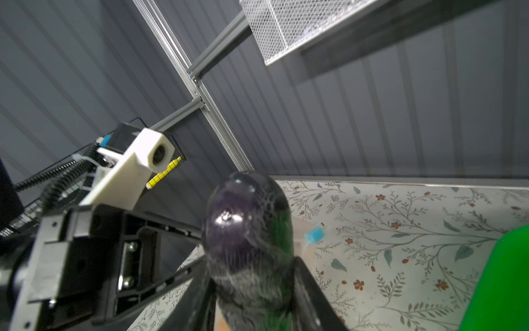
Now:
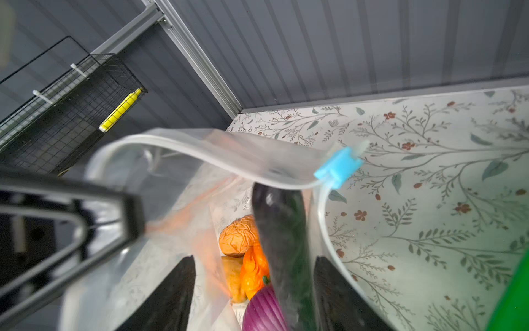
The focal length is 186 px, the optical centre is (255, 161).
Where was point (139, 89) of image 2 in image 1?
[180, 157]
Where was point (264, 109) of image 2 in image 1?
[275, 177]
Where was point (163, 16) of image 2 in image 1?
[204, 105]
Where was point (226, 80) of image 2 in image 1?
[245, 151]
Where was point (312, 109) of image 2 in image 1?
[317, 183]
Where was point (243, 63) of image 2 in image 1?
[261, 141]
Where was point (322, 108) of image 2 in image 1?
[325, 183]
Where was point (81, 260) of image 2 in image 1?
moved
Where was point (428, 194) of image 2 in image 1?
[413, 269]
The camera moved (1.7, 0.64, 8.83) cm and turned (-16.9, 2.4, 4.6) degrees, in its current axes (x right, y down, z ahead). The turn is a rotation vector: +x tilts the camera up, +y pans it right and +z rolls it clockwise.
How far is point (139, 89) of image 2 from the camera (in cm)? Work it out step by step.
In image 1: (180, 157)
Lens distortion: small
With the camera's turn undone = (180, 157) rotated by (16.9, -2.4, -4.6) degrees = (165, 106)
Disparity in x = 165 − 139 = 26 px
Pixels from centre = 165 − 255 = -90 px
Depth = (focal length × move right − pixels from centre × move ahead) / disparity = (186 × 1.7 − (-90) × 8.83) / 26 = (316.2 − (-794.7)) / 26 = 1110.9 / 26 = 42.7 cm
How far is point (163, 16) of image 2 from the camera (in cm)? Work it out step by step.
In image 1: (204, 105)
Lens distortion: small, but non-square pixels can throw off triangulation
Depth by eye ≈ 54.2 cm
